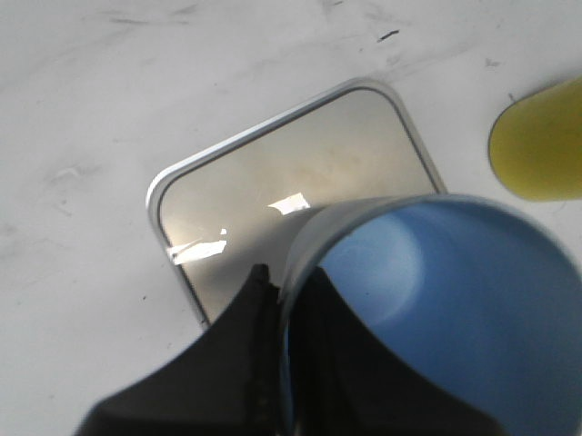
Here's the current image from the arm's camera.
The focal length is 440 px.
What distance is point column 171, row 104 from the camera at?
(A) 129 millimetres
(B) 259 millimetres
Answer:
(B) 259 millimetres
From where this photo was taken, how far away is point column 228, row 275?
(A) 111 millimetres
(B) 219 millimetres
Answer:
(B) 219 millimetres
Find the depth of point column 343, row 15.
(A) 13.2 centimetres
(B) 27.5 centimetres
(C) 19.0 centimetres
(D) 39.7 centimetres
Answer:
(B) 27.5 centimetres
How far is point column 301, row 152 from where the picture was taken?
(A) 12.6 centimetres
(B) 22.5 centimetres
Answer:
(B) 22.5 centimetres
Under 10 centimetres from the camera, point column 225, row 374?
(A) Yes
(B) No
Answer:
(A) Yes
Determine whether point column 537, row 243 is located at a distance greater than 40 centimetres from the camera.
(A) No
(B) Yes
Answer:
(A) No
